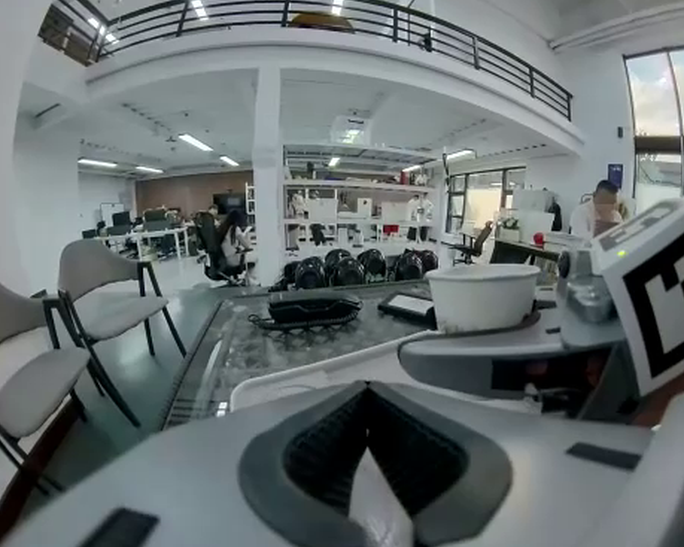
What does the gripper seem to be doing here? The gripper seems to be holding or closing around a pale, pointed object between its dark jaws.
Length of the straight line joining the spot at (321, 75) and the spot at pixel (483, 295) (metres)? No need to be exact. Use a full sentence. A string stretched from the spot at (321, 75) to the spot at pixel (483, 295) would measure 2.8 metres.
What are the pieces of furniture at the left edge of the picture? They are grey chairs with dark legs and armrests.
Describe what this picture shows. A wide-angle view from a gripper shows a table with a white bowl-like container and a dark case on it, in a bright two-level office with chairs, desks, shelves and a few people in the background.
